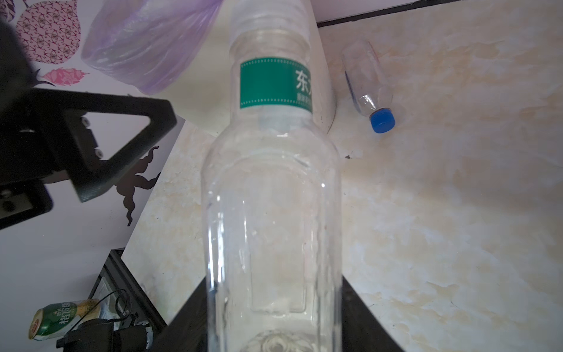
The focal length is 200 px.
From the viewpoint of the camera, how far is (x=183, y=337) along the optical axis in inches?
2.42

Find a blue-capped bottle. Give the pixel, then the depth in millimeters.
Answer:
(371, 90), 305 millimeters

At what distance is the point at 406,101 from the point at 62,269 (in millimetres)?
887

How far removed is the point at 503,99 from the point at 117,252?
90.9cm

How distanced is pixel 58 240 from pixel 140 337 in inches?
14.01

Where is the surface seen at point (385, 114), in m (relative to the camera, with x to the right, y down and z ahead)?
(0.150, -0.085, 0.293)

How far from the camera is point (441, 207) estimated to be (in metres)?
0.265

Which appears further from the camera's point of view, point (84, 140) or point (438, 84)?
point (438, 84)

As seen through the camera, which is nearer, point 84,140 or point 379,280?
point 84,140

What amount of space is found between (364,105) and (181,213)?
1.539 ft

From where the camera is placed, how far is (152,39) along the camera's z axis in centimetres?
14.3

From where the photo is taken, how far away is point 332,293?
0.244 feet

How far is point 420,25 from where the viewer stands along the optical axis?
1.151 feet

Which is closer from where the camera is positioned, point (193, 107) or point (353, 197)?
point (193, 107)

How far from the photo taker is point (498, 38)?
11.42 inches

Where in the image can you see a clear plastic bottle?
(271, 182)

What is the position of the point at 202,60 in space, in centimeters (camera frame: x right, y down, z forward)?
(-7.0, -9.5, 16.8)

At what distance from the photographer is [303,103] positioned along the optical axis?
0.083 meters

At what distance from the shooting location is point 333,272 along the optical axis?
0.077m
